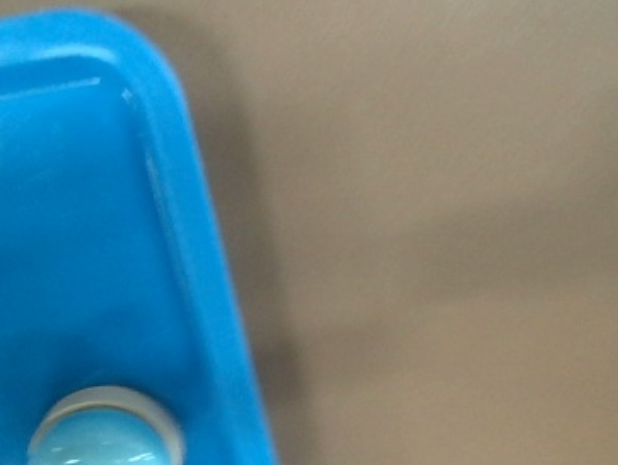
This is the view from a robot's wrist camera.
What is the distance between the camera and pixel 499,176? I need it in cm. 27.3 cm
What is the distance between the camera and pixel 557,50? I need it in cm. 25.8 cm
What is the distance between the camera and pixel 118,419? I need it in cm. 27.3 cm
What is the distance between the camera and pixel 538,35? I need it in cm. 25.7 cm
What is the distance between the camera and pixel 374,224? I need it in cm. 27.7 cm
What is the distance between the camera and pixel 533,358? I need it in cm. 29.7 cm
